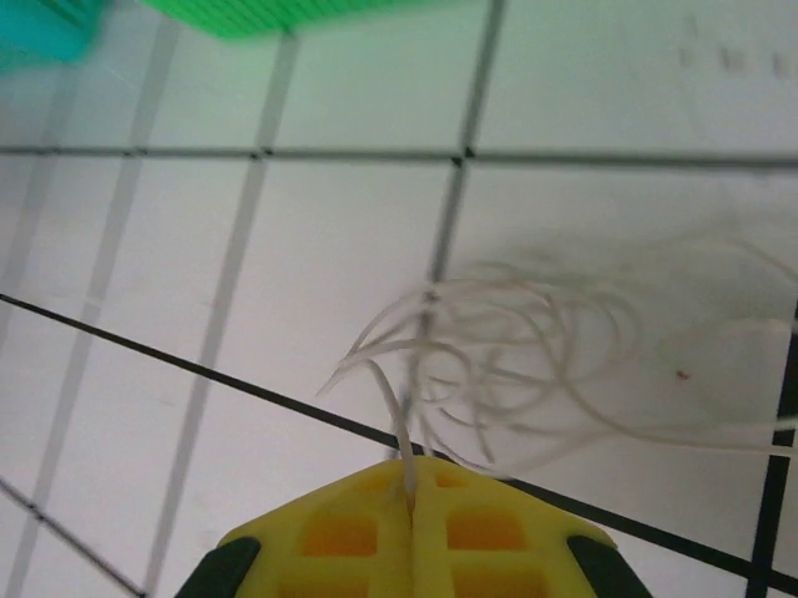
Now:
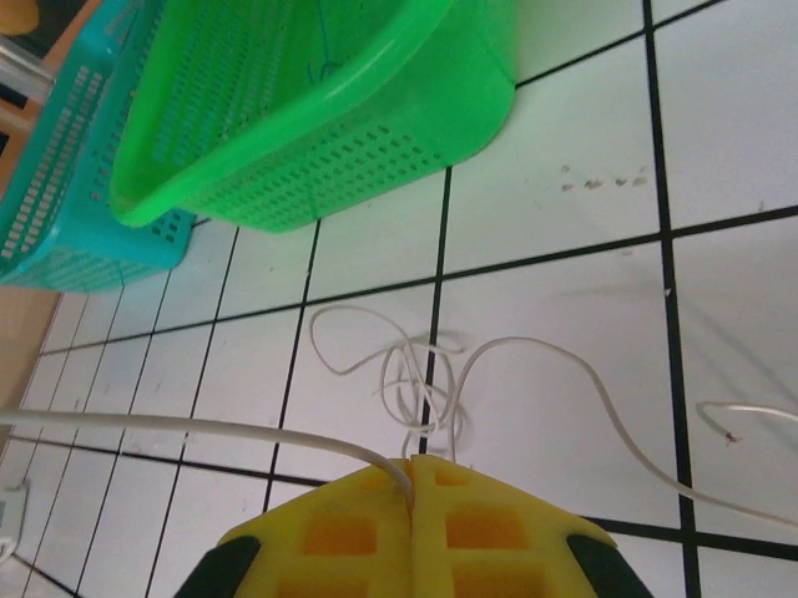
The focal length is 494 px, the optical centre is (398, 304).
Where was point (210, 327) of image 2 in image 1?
[117, 159]
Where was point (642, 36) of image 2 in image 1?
out of view
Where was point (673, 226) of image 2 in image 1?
out of view
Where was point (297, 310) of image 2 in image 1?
[244, 163]
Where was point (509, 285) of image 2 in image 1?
[570, 186]
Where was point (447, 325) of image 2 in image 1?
[468, 224]
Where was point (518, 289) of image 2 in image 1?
[582, 194]
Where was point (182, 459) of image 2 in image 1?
[84, 326]
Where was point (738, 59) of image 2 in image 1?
out of view
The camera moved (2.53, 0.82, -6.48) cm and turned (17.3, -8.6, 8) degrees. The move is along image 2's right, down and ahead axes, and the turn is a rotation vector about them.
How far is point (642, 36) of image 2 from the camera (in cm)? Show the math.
In image 1: out of view, so can't triangulate
Estimated depth ≈ 21.1 cm
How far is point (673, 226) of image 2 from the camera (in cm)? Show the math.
In image 1: out of view, so can't triangulate
Estimated depth ≈ 17.6 cm
